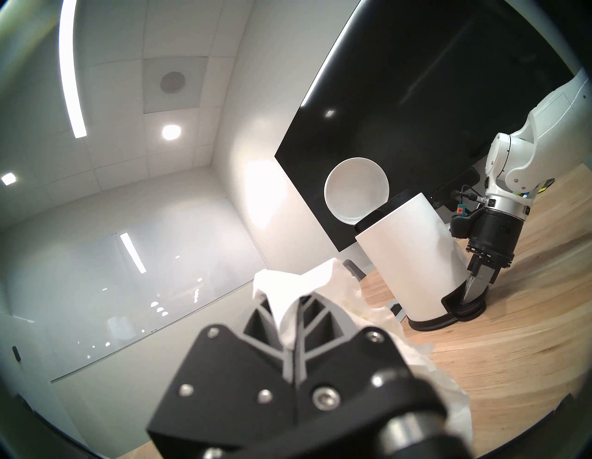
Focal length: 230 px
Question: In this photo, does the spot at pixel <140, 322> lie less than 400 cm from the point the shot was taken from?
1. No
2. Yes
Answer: 2.

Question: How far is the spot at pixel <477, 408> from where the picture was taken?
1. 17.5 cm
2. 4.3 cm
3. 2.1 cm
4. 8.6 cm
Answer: 1.

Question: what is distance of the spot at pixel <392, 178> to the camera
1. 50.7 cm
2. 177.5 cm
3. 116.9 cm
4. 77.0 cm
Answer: 3.

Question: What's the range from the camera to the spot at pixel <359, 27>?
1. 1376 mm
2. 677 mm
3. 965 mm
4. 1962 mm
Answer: 3.

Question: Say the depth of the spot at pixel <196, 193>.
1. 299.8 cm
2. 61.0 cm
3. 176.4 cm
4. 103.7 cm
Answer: 1.

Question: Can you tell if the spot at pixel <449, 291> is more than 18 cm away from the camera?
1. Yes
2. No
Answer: 1.

